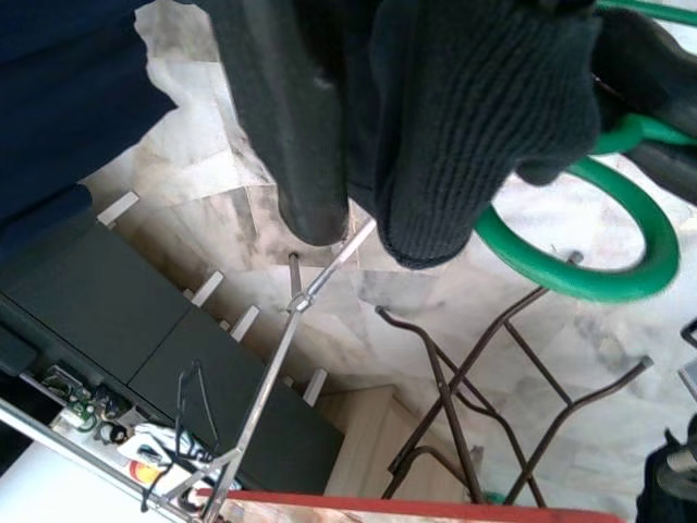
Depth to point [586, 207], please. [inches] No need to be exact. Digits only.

37

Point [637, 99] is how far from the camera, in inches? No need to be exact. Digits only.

5

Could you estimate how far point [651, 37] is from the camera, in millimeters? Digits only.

124

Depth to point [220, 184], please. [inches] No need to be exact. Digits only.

50

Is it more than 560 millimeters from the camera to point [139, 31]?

yes

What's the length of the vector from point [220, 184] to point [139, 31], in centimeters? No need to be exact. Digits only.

42

